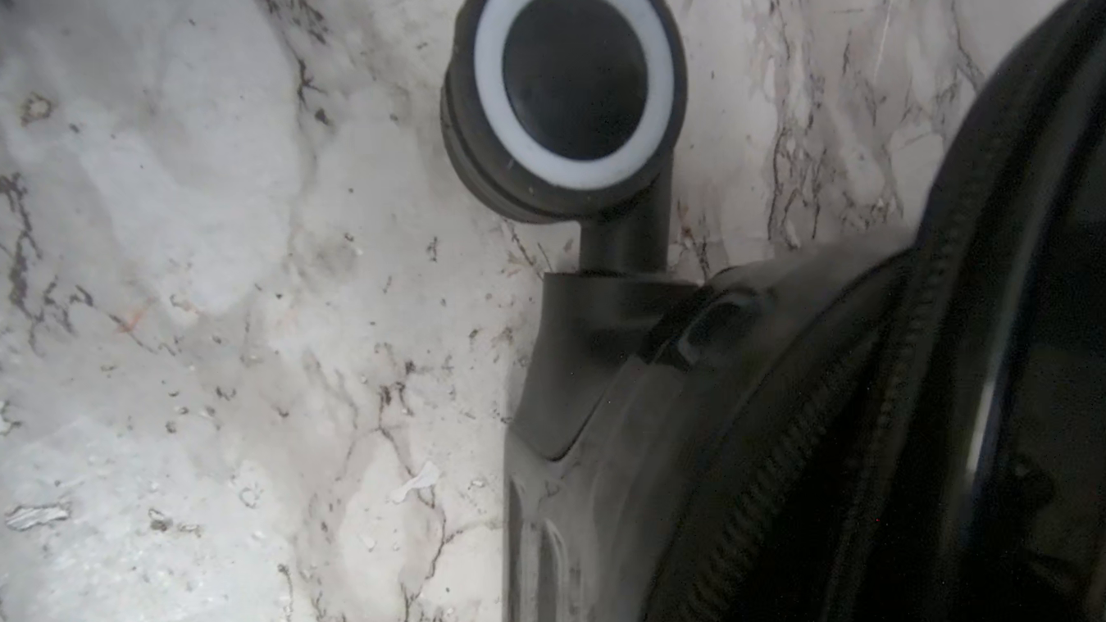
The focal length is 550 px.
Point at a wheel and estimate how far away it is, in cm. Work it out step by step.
Position in the image: (561, 113)
Endpoints: (451, 57), (684, 104)
Size in pixels = √((684 − 451)² + (104 − 57)²) = 238 px
Real size ≈ 5.3 cm
Depth = focal length × real size / size in pixels = 550 × 5.3 / 238 = 12.2 cm
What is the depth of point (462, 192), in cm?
15.9
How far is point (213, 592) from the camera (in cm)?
14.8
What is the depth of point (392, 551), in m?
0.167
